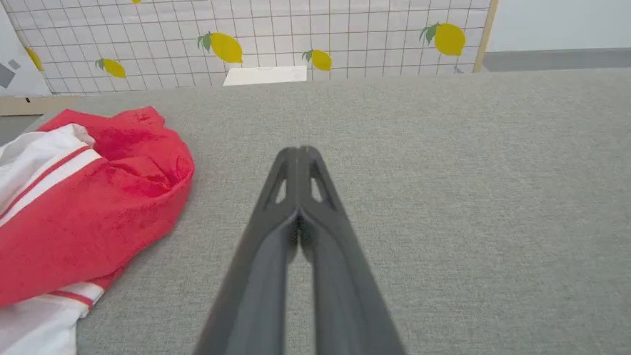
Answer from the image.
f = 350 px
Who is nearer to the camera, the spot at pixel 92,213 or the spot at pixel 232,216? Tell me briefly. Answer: Going with the spot at pixel 92,213.
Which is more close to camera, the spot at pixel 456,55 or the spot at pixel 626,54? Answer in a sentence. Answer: Pretty sure it's the spot at pixel 456,55.
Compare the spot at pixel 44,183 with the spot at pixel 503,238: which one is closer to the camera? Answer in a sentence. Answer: The spot at pixel 44,183 is closest.
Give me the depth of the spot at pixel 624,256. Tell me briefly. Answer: Close to 24.3 centimeters.
